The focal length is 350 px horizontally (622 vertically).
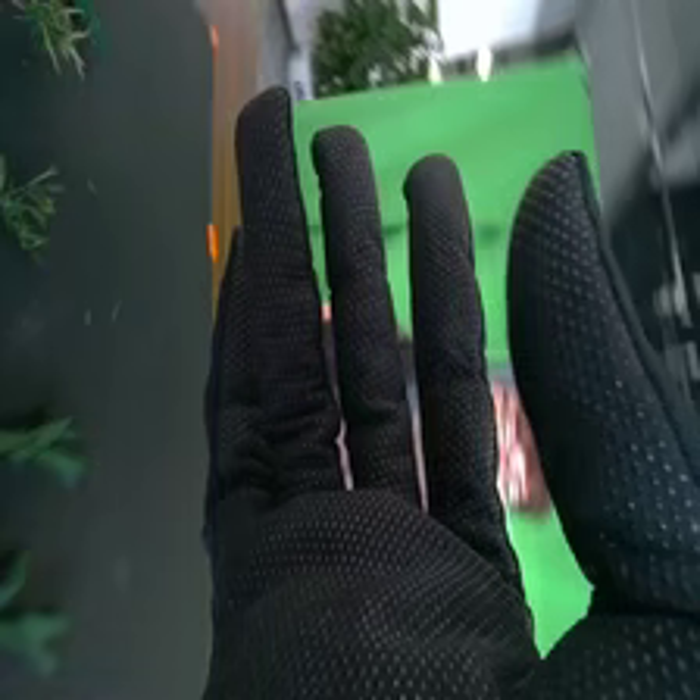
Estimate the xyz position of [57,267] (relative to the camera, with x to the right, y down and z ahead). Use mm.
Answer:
(-174, -27, 206)

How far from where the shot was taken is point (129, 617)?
0.241m

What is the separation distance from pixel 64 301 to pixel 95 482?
6.6 centimetres

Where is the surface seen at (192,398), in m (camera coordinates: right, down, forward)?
(-0.150, 0.027, 0.327)

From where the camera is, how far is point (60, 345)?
0.672ft

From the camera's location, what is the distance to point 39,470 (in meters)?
0.188

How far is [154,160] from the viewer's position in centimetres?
29.3

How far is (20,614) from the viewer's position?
0.576 feet

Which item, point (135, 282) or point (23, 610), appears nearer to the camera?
point (23, 610)

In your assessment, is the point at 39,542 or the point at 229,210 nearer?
the point at 39,542

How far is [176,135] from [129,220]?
0.277 ft

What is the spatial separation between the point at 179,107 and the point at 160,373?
14.6cm

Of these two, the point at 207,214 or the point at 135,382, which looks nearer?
the point at 135,382

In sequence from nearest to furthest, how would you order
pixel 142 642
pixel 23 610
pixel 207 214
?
pixel 23 610, pixel 142 642, pixel 207 214

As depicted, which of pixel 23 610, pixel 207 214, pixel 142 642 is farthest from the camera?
pixel 207 214

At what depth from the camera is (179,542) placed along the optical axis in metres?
0.295

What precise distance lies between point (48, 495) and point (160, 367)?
0.103 m

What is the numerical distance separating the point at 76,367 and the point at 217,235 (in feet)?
0.635

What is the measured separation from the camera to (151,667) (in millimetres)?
258

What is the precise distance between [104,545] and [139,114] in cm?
18.5

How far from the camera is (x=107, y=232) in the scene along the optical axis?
0.797ft

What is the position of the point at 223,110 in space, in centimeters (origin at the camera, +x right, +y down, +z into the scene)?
(-15.4, -15.8, 41.6)

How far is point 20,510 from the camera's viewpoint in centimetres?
17.8
